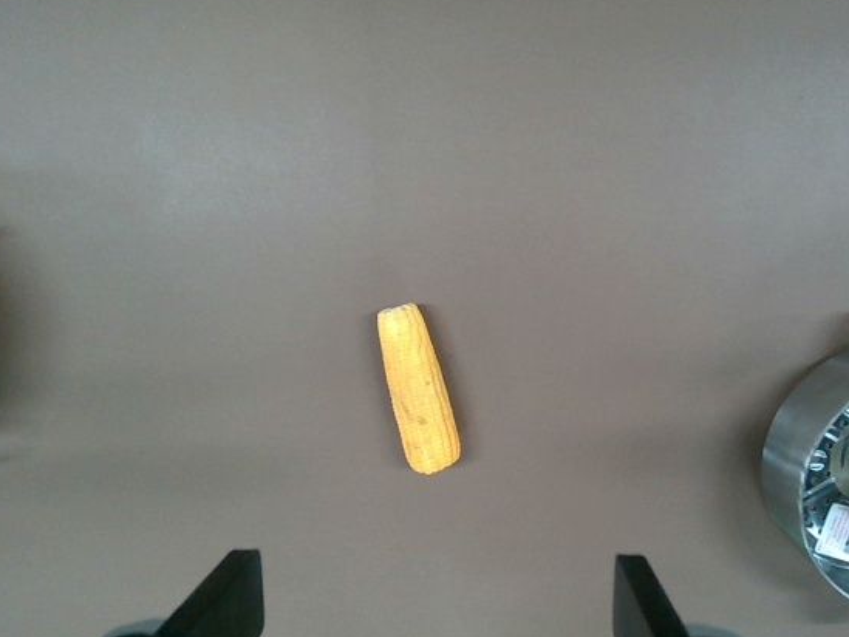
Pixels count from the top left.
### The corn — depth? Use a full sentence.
The corn has a depth from the camera of 520 mm.

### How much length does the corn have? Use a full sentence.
In the real world, the longest dimension of the corn is about 150 mm.

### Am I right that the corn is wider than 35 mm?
yes

